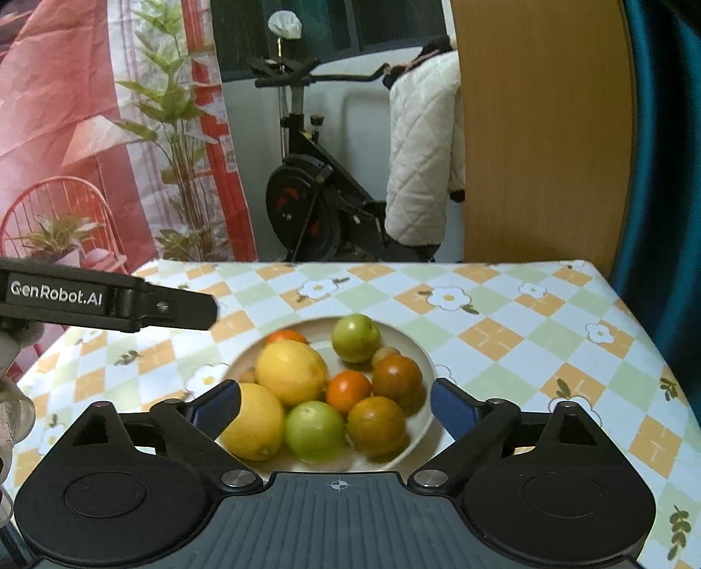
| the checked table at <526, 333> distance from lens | 12.7 inches |
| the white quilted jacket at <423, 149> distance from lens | 26.8 inches |
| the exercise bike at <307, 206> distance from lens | 51.3 inches |
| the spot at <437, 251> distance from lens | 46.3 inches |
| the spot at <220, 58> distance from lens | 48.9 inches |
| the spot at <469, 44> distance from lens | 15.3 inches |
